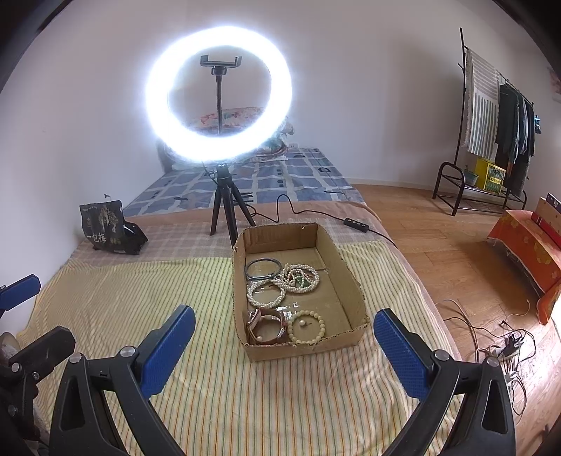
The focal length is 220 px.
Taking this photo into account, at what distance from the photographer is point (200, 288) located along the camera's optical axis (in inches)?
15.05

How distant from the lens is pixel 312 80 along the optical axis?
126.3cm

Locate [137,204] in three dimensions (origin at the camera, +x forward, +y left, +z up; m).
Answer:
(0.777, 0.634, 0.173)

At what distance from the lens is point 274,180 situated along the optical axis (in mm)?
909

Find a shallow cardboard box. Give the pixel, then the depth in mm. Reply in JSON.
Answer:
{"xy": [351, 302], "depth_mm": 310}

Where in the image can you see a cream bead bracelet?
(307,328)

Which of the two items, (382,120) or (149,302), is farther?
(382,120)

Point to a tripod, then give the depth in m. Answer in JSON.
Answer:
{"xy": [228, 209], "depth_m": 0.439}

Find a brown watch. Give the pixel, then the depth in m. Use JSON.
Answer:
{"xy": [267, 326], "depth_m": 0.307}

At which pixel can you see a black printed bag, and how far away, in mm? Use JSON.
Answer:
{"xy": [105, 224], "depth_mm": 427}

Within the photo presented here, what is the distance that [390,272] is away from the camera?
0.401 meters

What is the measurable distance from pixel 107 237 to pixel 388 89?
198.3 cm

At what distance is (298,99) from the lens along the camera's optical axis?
1356 mm

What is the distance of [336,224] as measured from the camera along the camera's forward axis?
1.850 ft

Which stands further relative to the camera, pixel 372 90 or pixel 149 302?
pixel 372 90

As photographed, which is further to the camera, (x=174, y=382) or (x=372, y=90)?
(x=372, y=90)

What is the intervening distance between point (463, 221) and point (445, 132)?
89.1 centimetres

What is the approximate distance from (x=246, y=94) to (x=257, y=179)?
2.950ft

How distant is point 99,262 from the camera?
431 millimetres

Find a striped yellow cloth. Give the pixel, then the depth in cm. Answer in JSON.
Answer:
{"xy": [140, 298], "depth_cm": 35.2}

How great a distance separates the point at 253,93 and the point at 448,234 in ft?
5.524

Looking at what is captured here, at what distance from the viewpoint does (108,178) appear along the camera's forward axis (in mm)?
642

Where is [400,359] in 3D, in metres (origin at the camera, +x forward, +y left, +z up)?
(0.072, -0.050, -0.049)
